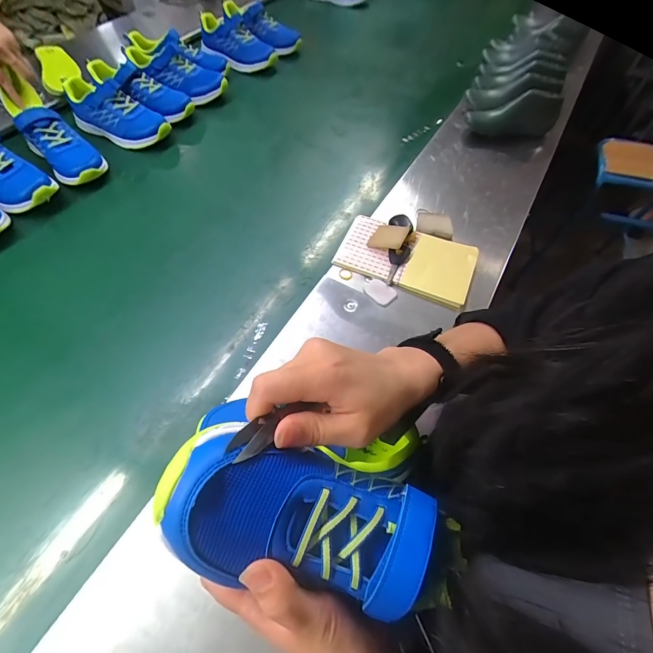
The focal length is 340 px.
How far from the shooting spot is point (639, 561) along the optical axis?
14.6 cm

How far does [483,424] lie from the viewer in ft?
0.763

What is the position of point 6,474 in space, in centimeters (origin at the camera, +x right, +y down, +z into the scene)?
(-37.5, 17.4, 40.1)

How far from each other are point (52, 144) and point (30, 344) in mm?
409

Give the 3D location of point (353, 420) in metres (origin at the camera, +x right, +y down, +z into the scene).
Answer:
(0.017, 0.059, 0.214)

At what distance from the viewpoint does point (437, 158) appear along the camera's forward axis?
2.322 ft

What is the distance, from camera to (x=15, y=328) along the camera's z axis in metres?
0.493

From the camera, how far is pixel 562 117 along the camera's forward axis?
748 millimetres

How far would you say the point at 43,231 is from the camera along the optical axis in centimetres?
60.3

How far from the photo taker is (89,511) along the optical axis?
38.3 centimetres

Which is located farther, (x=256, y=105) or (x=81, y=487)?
(x=256, y=105)

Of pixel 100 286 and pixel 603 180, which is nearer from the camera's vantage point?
pixel 100 286

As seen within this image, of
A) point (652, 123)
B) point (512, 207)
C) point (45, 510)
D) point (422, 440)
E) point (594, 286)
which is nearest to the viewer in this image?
point (594, 286)

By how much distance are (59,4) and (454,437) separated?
114.46 inches

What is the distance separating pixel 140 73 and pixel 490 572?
3.352 feet

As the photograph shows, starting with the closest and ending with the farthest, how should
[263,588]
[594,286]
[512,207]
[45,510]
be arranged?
[263,588] < [594,286] < [45,510] < [512,207]

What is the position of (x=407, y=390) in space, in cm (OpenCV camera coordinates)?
(5.9, 4.7, 24.9)

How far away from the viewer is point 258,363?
47.8 cm

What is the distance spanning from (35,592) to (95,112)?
2.668 ft

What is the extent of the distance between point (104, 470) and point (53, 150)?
59.8 cm

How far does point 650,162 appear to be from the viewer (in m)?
1.079

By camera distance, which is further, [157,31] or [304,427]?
[157,31]

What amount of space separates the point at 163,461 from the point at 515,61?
1.132m
